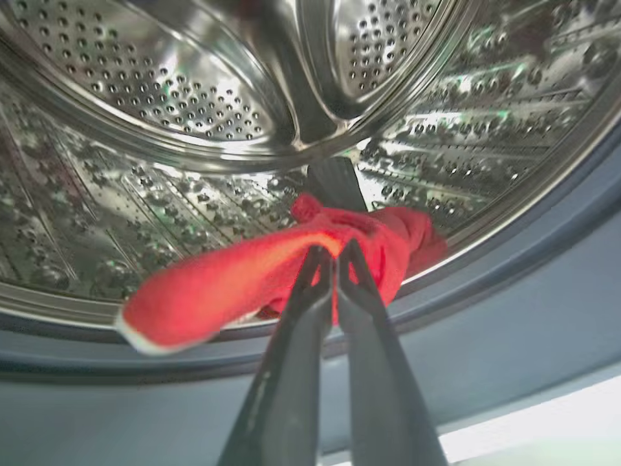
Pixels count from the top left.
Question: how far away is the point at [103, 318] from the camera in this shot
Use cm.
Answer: 18.4 cm.

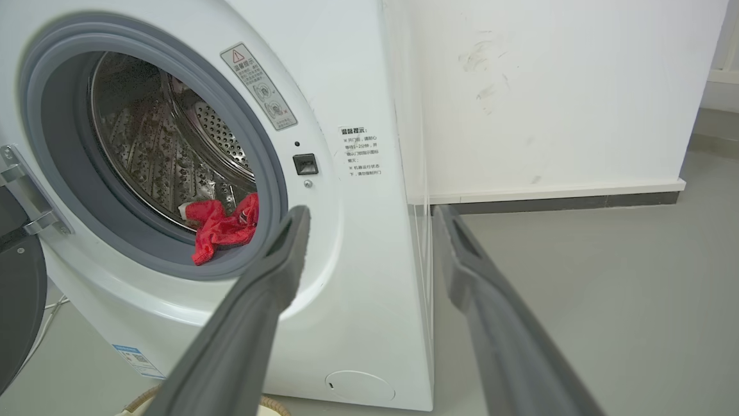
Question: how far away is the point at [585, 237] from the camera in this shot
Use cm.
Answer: 83.2 cm.

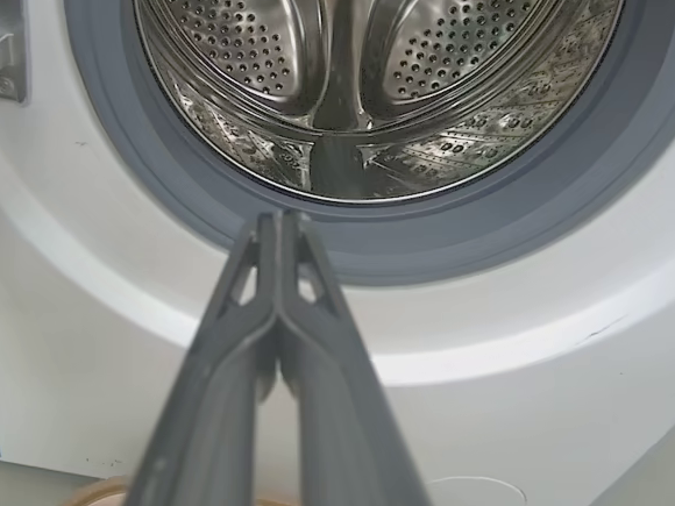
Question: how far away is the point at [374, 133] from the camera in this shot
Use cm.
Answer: 75.8 cm.

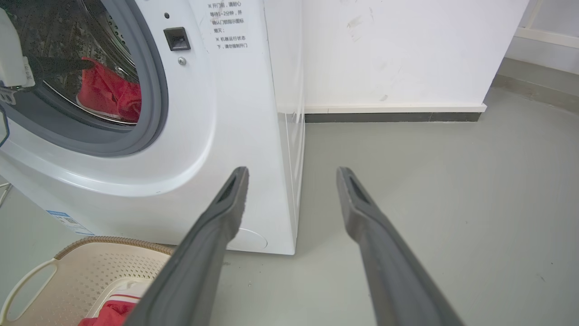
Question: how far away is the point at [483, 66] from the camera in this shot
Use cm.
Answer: 72.6 cm.

